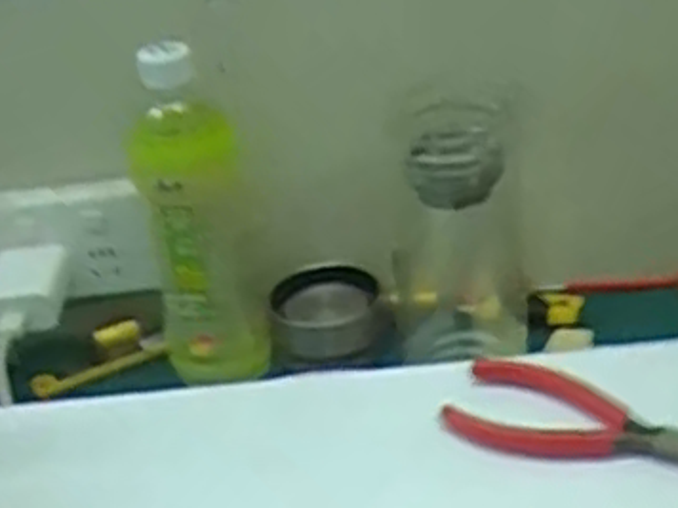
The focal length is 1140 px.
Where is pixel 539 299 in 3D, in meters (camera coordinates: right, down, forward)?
(0.136, 0.031, 0.768)

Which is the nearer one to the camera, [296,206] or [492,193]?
[492,193]

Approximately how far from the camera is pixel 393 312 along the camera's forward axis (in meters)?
0.74

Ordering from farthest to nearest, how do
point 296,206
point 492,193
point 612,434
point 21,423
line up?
point 296,206 > point 492,193 > point 21,423 > point 612,434

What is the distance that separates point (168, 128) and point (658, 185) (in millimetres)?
363

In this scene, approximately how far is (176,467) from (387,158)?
30.0 cm

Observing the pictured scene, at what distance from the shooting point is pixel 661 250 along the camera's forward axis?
823 millimetres

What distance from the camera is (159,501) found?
512 millimetres

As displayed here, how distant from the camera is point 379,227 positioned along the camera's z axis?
2.531 feet

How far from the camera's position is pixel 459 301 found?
0.77 m

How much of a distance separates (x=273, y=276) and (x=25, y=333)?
0.16 m

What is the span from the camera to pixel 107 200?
0.71 meters

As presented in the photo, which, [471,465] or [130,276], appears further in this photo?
[130,276]

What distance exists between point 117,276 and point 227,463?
0.30m

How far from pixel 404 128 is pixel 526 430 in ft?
1.00

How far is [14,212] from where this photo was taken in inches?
28.80

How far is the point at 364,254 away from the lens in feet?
2.53

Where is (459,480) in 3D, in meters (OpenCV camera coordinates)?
(0.050, 0.093, 0.467)

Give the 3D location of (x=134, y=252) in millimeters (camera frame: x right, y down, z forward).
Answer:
(-138, -1, 779)

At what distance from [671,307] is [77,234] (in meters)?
0.40

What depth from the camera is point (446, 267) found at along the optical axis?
709 mm

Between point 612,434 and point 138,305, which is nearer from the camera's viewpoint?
point 612,434

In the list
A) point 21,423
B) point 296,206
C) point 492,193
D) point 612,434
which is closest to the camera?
point 612,434
